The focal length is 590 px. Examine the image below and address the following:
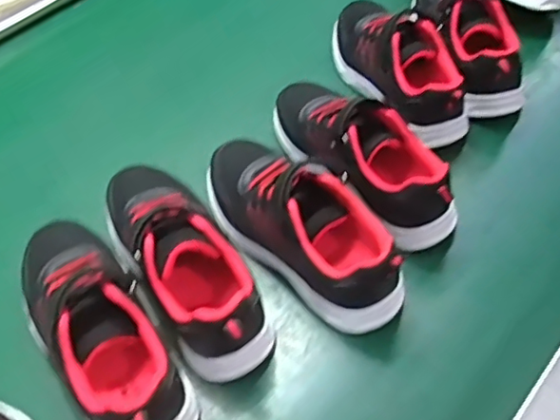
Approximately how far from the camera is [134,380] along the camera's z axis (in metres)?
0.47

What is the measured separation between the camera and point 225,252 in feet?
1.61

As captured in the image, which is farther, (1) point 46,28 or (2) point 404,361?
(1) point 46,28

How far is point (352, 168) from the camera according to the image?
544 millimetres

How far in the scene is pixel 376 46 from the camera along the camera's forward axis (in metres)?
0.65

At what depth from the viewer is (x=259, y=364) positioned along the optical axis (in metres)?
0.49

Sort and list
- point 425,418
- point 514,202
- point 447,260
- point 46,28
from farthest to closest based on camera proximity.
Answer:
point 46,28
point 514,202
point 447,260
point 425,418

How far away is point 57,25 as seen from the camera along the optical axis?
2.916ft

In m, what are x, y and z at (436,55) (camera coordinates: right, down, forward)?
(0.173, -0.170, 0.642)

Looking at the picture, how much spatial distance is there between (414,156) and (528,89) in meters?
0.23

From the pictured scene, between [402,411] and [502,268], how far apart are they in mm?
187

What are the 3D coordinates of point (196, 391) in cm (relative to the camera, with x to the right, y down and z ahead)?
(-6.8, 14.8, 48.1)

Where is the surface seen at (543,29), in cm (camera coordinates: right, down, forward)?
(34.6, -23.7, 76.4)

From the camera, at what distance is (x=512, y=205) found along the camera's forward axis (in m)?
0.61

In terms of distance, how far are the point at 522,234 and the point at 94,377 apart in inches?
16.74

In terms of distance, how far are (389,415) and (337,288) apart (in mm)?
109

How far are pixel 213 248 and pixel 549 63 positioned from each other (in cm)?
54.4

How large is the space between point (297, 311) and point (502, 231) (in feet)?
0.76

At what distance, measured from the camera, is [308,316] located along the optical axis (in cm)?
51.9

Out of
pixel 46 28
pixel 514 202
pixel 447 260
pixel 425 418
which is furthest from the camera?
pixel 46 28

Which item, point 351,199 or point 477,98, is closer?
point 351,199

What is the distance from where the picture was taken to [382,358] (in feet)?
1.61

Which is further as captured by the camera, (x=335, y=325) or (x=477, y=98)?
(x=477, y=98)
